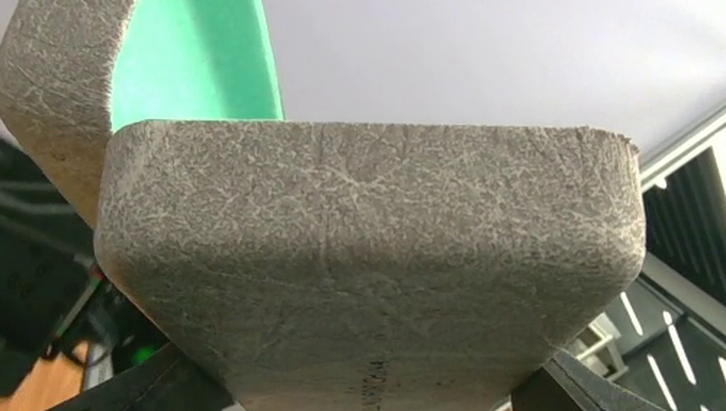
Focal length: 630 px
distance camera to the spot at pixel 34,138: 4 inches.
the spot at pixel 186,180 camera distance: 3 inches.
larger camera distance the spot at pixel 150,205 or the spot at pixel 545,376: The spot at pixel 545,376.
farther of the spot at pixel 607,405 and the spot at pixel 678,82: The spot at pixel 678,82.
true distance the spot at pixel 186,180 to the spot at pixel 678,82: 36 inches.
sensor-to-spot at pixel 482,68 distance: 30 inches.
